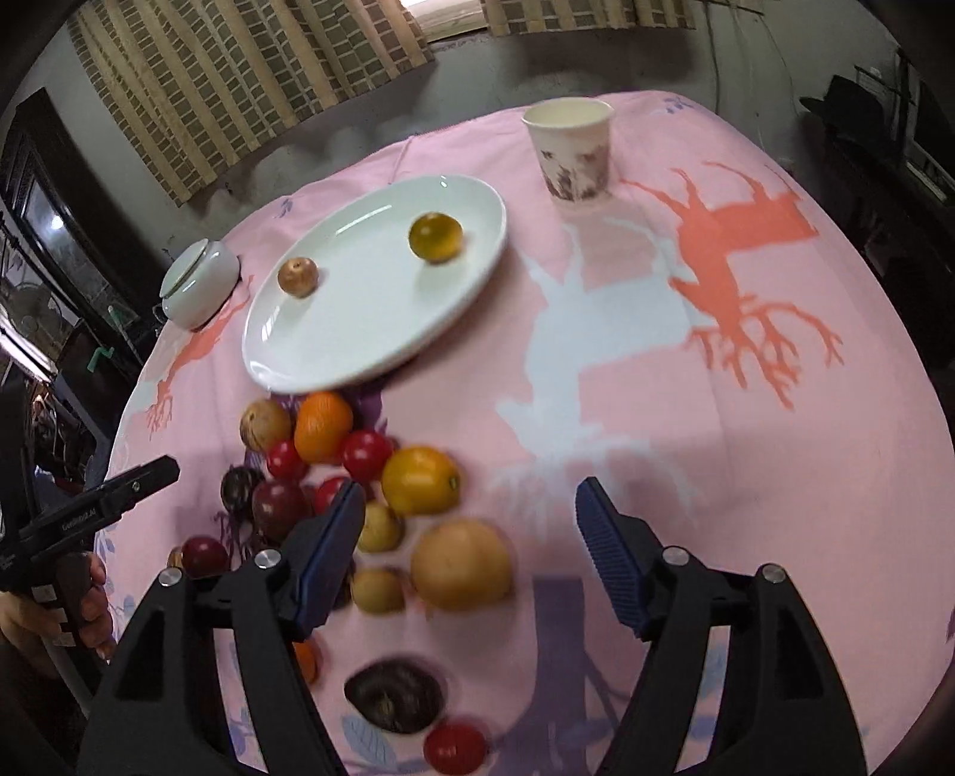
estimated width of the dark yellow-green fruit at column 436, row 237 - 4.4cm
